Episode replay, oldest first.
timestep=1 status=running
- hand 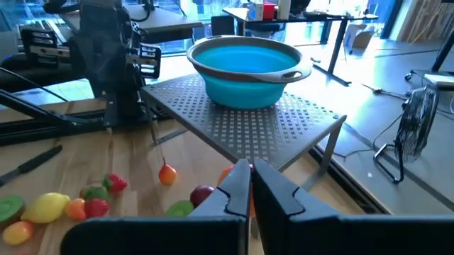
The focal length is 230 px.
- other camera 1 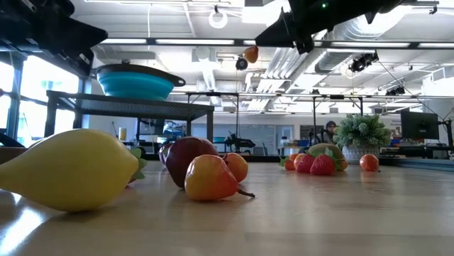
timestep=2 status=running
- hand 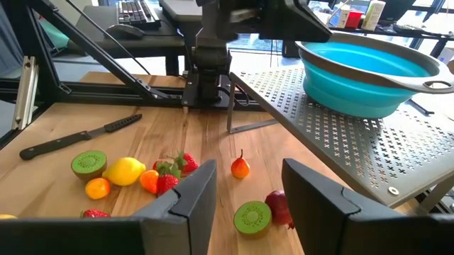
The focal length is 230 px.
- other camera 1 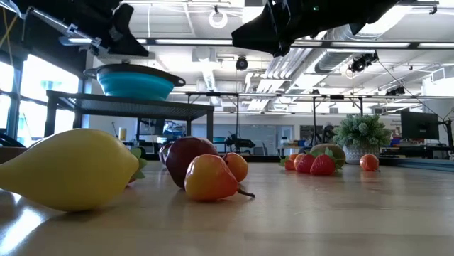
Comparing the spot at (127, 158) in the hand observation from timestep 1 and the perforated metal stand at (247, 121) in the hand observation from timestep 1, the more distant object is the spot at (127, 158) in the hand observation from timestep 1.
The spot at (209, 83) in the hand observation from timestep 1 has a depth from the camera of 35.7 cm.
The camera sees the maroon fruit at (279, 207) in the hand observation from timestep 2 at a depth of 31.1 cm.
